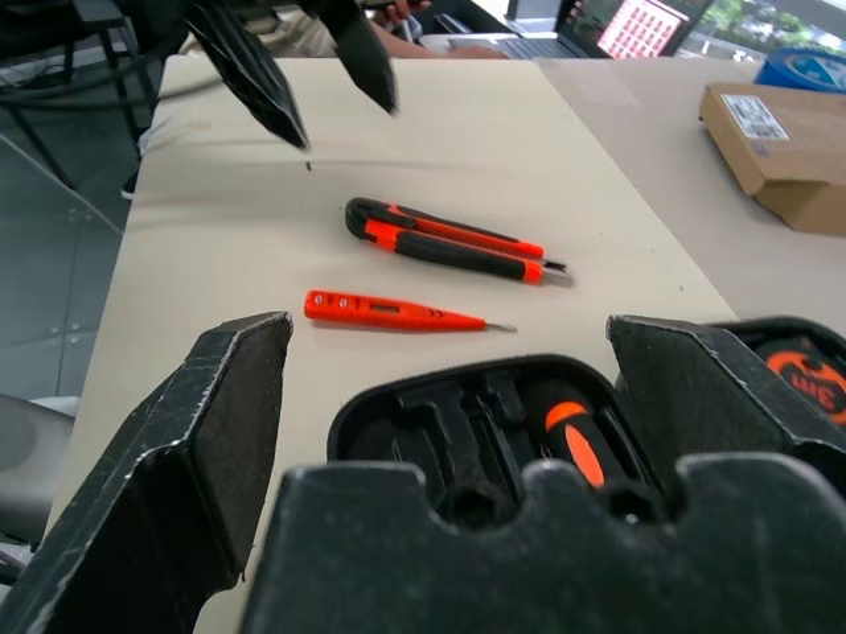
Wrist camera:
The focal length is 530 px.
If pixel rows were numbered from the bottom of the photo upward, which of the orange-handled screwdriver at pixel <324, 304> or the tape measure would sit on a lower-numbered row?
Answer:
The orange-handled screwdriver
If the camera pans right, will the tape measure drift toward the middle of the frame?
Answer:
Yes
Dragging the mouse pointer from the orange-handled screwdriver at pixel <324, 304> to the tape measure in this image, which way would it move, right or left?
Answer:
Right
If a sonar at the camera pinged, whose echo would come back last, the tape measure or the orange-handled screwdriver at pixel <324, 304>?
Answer:
The tape measure
Suppose the wrist-camera picture is spun 180 degrees. Of the orange-and-black screwdriver at pixel <401, 230> or the tape measure, which ends up closer to the image's bottom?
Answer:
The tape measure
